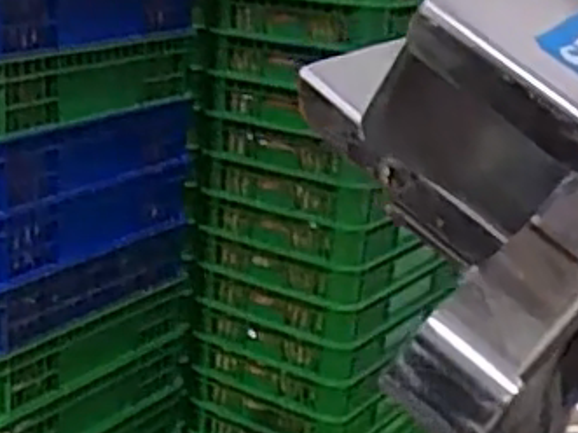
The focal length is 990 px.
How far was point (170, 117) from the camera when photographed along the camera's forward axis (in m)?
2.004

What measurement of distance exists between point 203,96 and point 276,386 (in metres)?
0.656

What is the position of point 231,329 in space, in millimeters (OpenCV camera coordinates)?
(-129, 252, 2199)

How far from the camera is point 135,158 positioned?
6.297 feet

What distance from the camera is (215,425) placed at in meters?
2.252

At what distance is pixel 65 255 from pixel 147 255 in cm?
26.3

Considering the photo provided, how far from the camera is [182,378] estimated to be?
2263 millimetres

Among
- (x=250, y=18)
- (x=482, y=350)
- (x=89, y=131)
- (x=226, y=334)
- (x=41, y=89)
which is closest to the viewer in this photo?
(x=482, y=350)

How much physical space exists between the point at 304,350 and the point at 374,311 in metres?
0.177

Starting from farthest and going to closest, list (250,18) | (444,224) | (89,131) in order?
(250,18)
(89,131)
(444,224)

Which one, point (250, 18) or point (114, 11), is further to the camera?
point (250, 18)

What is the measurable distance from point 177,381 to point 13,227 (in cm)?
73.1

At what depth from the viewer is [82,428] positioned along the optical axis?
1930 millimetres

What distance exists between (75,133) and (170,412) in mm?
777

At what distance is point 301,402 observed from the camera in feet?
7.103

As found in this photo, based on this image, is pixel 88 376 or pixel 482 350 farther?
pixel 88 376

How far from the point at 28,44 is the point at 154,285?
0.653 meters

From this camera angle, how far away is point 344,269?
2.041m

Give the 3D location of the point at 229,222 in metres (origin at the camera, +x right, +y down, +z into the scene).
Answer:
(-0.128, 0.013, 2.129)

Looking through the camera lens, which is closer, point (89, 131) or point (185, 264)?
point (89, 131)

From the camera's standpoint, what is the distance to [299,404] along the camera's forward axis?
85.29 inches

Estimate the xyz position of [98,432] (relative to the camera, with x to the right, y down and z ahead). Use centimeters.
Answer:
(-39.0, 44.3, 198.3)

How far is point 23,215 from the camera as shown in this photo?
1.655m
